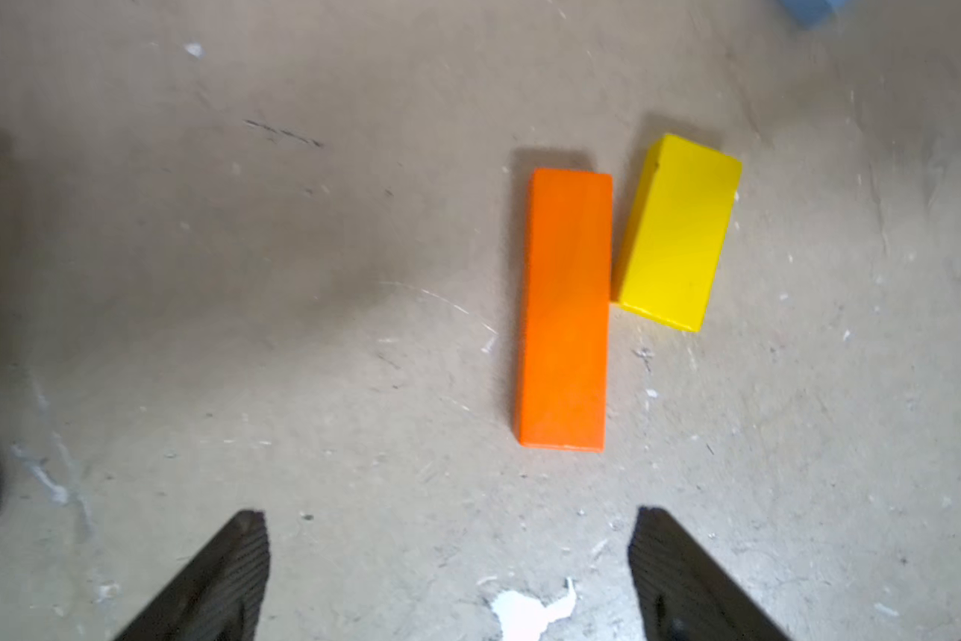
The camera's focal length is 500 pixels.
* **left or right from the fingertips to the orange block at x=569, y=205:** right
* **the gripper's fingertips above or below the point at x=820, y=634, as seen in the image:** above
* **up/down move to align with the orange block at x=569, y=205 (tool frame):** up by 23 mm
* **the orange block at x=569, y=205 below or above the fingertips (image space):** above
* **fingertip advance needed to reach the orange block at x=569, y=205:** 102 mm
